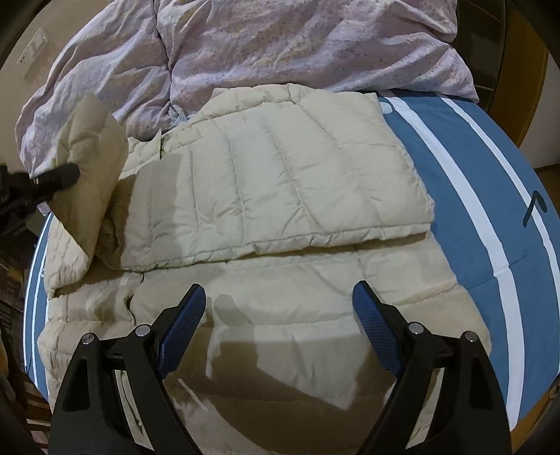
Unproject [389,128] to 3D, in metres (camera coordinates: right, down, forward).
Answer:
(0.099, -0.089, 0.160)

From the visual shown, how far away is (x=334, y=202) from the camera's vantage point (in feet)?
0.46

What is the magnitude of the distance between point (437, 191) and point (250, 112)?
0.798 ft

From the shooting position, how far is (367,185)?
137 millimetres

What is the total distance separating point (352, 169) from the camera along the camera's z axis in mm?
147

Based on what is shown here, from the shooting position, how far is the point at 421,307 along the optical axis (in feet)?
0.33

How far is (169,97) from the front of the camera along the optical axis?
309 mm

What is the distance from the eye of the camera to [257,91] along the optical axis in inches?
10.12

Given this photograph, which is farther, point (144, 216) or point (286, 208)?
point (144, 216)

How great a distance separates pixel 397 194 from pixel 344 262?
0.06m

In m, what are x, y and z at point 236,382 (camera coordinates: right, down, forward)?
(-0.024, 0.087, 0.097)

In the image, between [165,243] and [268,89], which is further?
[268,89]

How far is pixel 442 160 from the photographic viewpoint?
185 mm

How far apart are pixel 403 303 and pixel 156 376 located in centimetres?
12.6

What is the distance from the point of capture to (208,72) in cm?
26.7

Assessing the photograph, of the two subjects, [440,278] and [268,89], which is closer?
[440,278]

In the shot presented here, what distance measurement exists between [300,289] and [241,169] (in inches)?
4.54

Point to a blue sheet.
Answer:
(466, 182)

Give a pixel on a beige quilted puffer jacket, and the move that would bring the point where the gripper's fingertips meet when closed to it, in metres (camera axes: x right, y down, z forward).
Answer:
(280, 182), offset (0.000, -0.071, 0.033)
